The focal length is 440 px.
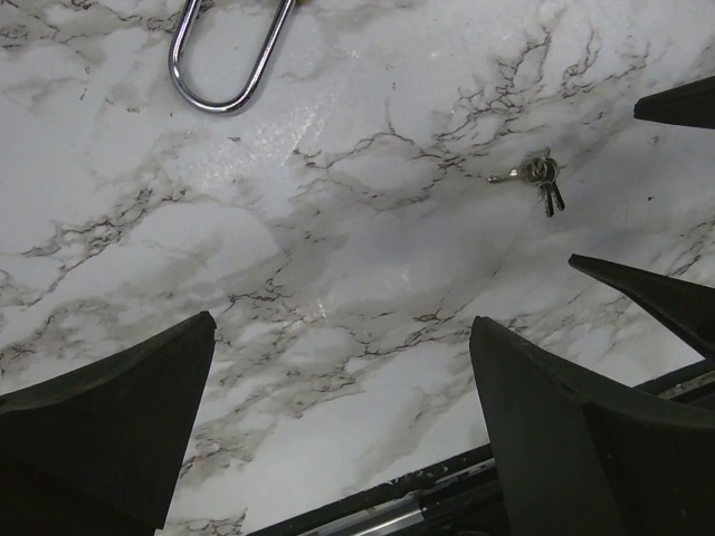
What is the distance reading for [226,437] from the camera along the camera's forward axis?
28.1cm

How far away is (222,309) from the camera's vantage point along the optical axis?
259 millimetres

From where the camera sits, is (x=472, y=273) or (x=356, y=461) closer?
(x=472, y=273)

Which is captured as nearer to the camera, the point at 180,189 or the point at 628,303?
the point at 180,189

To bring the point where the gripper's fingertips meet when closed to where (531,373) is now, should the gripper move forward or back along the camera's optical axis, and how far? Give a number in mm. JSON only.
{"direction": "back", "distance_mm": 50}

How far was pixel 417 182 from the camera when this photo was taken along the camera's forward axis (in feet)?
0.805

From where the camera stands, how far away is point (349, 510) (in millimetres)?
304

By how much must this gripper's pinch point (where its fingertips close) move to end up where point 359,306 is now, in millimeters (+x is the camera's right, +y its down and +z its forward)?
(6, 1, 113)

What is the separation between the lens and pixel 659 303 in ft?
0.542

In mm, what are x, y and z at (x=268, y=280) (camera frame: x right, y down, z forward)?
(-54, 4, 256)

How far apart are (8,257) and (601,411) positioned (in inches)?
11.69

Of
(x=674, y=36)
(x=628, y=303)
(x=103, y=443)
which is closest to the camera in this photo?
(x=103, y=443)

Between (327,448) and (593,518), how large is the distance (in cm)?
23.4

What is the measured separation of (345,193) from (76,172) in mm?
147

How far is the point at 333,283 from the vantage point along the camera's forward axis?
0.847 ft

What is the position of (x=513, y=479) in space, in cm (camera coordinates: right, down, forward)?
(3.9, 5.3, 11.1)

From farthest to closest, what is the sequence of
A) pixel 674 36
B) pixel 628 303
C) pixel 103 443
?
1. pixel 628 303
2. pixel 674 36
3. pixel 103 443

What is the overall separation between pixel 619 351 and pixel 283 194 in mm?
233

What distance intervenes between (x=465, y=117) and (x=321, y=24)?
90mm

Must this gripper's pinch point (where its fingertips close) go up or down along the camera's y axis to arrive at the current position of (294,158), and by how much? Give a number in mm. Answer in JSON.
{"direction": "up", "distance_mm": 82}

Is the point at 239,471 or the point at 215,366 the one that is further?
the point at 239,471

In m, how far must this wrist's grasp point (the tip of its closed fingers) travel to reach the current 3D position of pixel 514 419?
0.062

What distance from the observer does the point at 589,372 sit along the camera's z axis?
0.316 ft

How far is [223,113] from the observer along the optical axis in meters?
0.231

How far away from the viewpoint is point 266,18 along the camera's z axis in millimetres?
220

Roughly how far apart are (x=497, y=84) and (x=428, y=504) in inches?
10.90

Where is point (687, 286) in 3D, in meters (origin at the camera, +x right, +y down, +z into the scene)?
(0.120, 0.005, 0.159)
